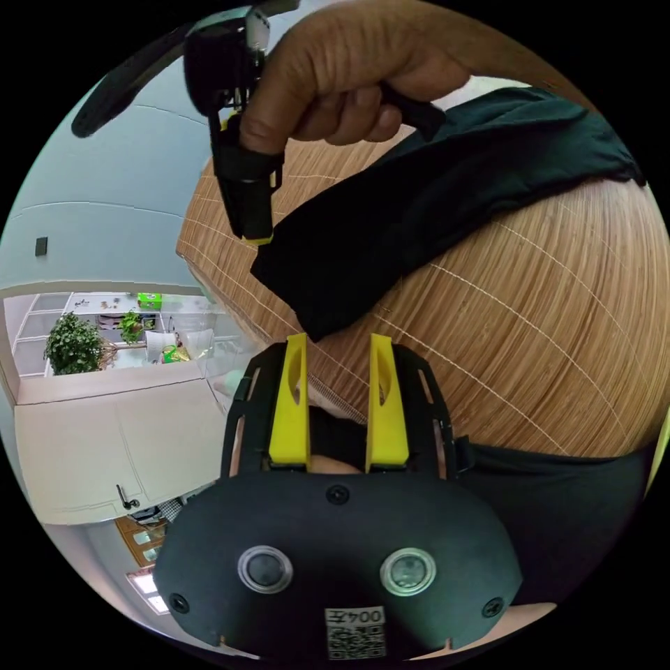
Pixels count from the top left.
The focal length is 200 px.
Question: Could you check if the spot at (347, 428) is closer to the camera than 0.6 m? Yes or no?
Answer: Yes.

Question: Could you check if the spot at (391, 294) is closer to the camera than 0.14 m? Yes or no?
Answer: No.

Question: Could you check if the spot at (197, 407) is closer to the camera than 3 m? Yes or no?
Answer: Yes.

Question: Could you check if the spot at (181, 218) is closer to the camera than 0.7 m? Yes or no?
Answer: No.

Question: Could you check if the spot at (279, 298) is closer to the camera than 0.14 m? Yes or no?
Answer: No.

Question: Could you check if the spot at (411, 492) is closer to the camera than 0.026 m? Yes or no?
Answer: No.

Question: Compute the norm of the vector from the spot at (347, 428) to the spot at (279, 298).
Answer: 0.234 m.

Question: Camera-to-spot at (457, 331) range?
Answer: 0.194 m.

